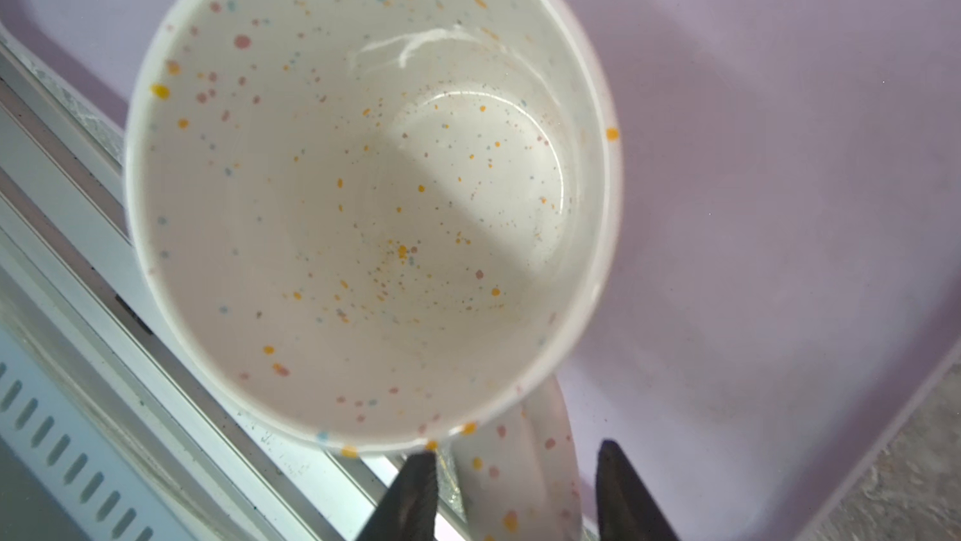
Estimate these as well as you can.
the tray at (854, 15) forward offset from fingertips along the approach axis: 10.0 cm
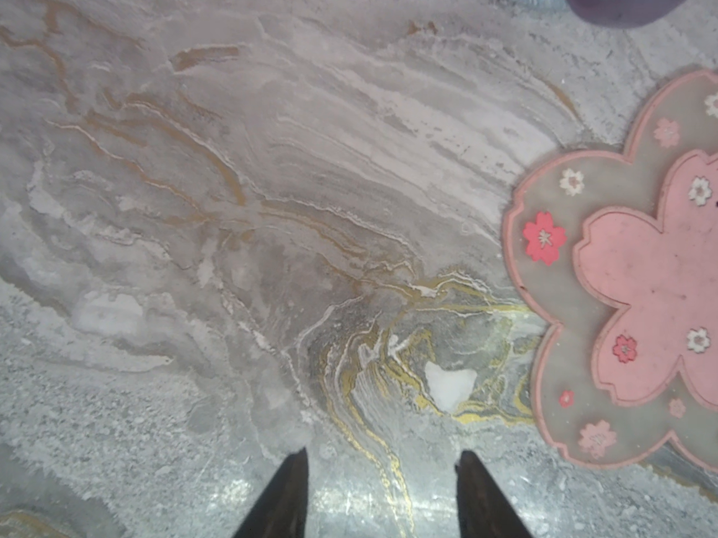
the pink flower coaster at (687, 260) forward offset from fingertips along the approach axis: 7.2 cm
